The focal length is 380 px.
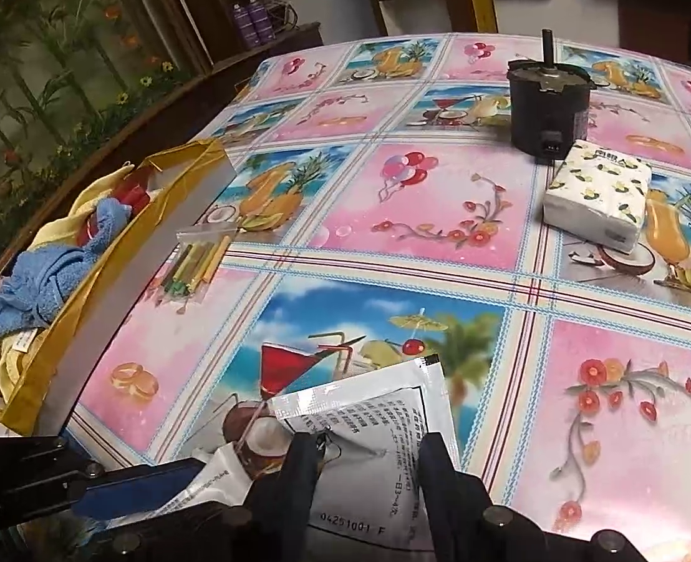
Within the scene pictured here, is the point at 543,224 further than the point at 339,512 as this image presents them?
Yes

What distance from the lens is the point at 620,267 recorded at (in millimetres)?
158

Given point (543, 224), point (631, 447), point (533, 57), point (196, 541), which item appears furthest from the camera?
point (533, 57)

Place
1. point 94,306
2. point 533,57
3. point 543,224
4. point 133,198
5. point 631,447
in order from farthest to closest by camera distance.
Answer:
point 533,57, point 133,198, point 94,306, point 543,224, point 631,447

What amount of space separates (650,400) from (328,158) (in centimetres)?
28.3

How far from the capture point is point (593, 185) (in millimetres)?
168

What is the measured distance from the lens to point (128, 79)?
104.5cm

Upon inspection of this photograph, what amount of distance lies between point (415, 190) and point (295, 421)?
17.2 cm

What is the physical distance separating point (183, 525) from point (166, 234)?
0.25m

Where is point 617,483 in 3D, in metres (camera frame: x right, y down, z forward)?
(0.096, 0.067, 0.096)

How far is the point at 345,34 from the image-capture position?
1511 millimetres

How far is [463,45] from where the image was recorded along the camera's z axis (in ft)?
1.42

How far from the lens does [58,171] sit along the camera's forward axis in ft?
2.85

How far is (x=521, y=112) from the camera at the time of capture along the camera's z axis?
226 millimetres

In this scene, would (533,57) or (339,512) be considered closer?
(339,512)

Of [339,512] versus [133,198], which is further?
[133,198]

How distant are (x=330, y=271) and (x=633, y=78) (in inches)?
17.11

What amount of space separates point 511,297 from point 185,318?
188mm

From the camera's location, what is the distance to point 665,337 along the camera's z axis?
12.5 cm

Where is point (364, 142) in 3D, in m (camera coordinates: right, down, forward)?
(0.015, -0.119, 0.315)

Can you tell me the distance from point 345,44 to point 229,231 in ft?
1.43

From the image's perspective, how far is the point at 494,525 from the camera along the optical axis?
0.07 meters

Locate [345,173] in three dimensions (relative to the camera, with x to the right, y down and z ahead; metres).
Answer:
(-0.001, -0.081, 0.284)
